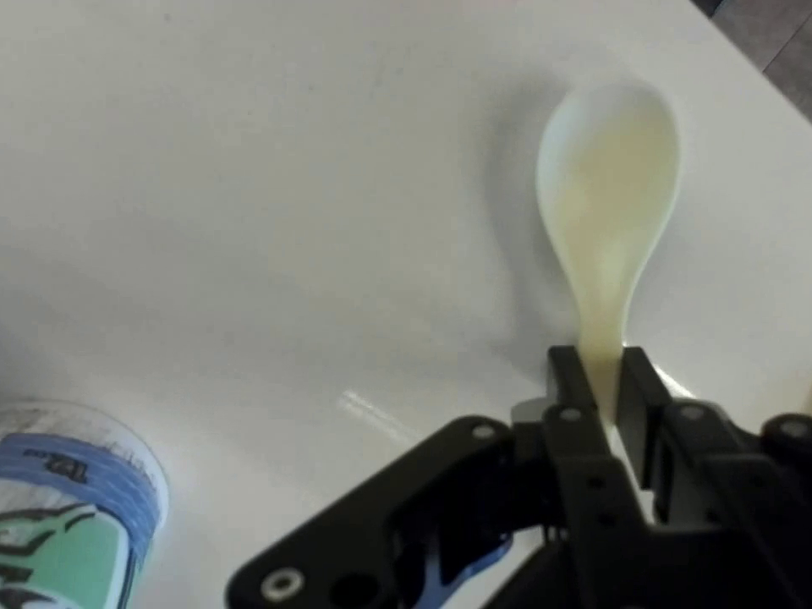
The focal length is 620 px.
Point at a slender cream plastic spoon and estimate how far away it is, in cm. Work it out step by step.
Pixel: (610, 145)
Endpoints: (607, 85), (607, 423)
Apparent span = 423 - 85 = 338 px
True span ≈ 8.8 cm
Distance = focal length · true span / apparent span = 620 · 8.8 / 338 = 16.1 cm
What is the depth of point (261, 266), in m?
0.168
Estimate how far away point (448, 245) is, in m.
0.170
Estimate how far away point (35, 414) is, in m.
0.165
